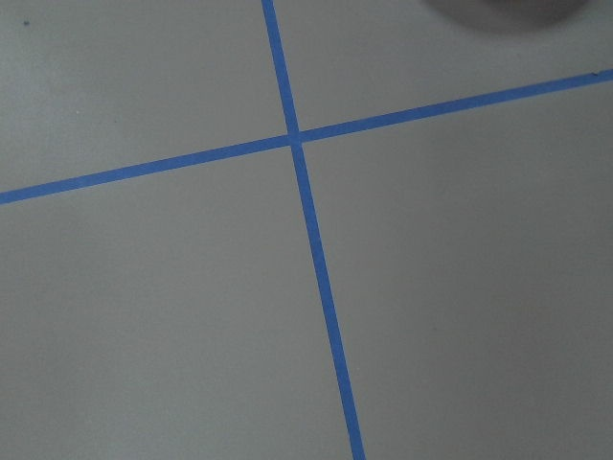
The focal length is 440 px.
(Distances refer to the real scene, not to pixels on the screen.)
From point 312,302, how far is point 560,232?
8.68 inches

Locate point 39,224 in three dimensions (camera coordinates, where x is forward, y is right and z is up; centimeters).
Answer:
(39.0, -23.4, 0.6)

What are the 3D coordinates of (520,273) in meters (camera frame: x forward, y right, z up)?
(0.379, 0.183, -0.036)

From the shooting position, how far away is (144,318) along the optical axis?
15.12 inches

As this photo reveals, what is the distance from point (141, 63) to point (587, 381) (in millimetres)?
473

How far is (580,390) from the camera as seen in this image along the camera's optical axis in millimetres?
373

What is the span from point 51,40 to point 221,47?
0.15 meters

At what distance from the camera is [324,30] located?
39.2 cm

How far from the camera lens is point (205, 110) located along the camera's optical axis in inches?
15.41

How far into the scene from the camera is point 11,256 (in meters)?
0.39

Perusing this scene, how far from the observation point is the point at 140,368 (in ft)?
1.25

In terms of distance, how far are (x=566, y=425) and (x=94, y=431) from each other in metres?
0.40

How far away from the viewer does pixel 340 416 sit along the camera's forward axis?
1.237 feet

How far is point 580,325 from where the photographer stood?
0.38m

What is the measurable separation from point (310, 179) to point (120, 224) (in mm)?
171

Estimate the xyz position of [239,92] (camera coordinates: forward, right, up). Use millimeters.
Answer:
(391, -59, 123)

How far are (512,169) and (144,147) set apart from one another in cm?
32.1

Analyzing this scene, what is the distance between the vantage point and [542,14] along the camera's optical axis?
389 millimetres
